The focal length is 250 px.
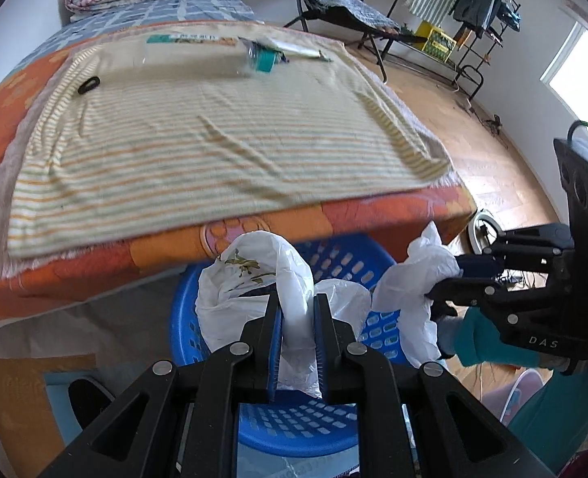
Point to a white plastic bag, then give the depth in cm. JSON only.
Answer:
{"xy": [254, 277], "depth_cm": 15.1}

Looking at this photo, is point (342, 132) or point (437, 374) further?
point (342, 132)

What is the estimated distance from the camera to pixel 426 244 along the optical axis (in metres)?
0.15

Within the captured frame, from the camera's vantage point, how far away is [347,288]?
0.14 meters

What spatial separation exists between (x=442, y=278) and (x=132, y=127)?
0.29m

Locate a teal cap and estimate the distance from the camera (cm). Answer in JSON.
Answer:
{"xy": [261, 57], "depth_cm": 25.3}

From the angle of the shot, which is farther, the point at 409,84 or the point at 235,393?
the point at 409,84

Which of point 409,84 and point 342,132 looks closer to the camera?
point 342,132

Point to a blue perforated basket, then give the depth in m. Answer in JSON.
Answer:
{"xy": [319, 432], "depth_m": 0.192}

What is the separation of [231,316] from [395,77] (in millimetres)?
1832

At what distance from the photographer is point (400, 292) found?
0.483ft

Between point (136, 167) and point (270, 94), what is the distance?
7.17 inches

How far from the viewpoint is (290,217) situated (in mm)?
202

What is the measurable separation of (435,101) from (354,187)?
1791mm

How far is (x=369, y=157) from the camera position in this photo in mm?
267

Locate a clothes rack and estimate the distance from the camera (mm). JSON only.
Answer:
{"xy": [472, 70], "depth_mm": 1748}

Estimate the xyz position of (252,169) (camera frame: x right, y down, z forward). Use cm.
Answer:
(-3.5, -5.9, 20.7)

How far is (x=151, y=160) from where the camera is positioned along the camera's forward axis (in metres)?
0.18

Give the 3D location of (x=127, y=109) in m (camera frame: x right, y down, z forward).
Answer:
(-0.180, -0.138, 0.199)

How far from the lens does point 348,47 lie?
1474 millimetres

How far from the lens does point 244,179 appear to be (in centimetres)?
20.0

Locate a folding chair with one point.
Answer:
(348,12)
